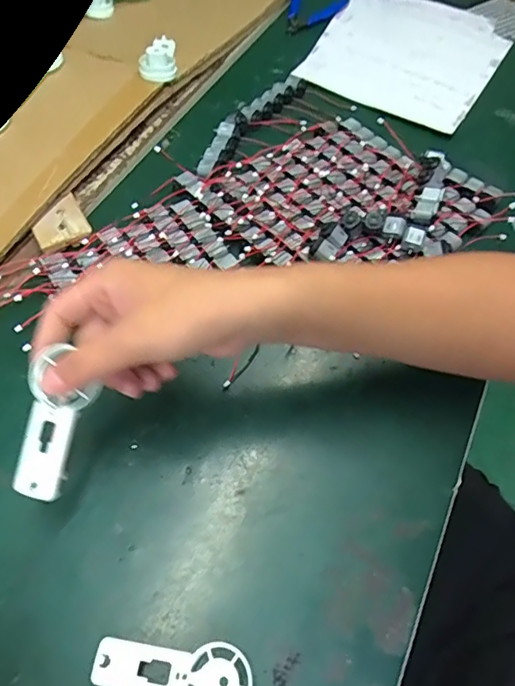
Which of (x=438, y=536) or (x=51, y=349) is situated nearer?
(x=51, y=349)

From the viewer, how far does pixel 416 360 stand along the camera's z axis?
0.366 metres

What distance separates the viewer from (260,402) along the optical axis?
40.5 cm

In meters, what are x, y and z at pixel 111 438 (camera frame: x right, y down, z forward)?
(-0.109, 0.071, 0.377)

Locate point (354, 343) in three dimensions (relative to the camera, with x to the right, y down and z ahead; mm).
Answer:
(66, 0, 344)

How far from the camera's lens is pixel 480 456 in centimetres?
111.2

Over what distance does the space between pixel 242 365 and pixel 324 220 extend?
16.5 cm

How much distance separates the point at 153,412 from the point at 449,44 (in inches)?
24.56

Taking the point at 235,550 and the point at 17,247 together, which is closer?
the point at 235,550

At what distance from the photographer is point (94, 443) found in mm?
371

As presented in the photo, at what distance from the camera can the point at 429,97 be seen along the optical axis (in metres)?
0.597

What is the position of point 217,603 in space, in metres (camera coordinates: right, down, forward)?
(-0.026, 0.170, 0.331)

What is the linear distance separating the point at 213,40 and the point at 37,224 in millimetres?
339

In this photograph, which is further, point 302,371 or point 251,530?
point 302,371

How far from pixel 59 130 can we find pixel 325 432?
0.403 meters

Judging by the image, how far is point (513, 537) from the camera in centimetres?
48.0

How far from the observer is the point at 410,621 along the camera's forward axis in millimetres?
330

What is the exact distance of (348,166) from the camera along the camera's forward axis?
1.671 feet

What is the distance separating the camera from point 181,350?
0.293 m

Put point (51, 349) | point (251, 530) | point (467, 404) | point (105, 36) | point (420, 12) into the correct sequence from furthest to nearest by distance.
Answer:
1. point (420, 12)
2. point (105, 36)
3. point (467, 404)
4. point (251, 530)
5. point (51, 349)

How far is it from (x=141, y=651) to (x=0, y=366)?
0.777 ft

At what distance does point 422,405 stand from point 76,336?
0.268 m

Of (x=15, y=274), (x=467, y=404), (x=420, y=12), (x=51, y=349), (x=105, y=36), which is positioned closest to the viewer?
(x=51, y=349)
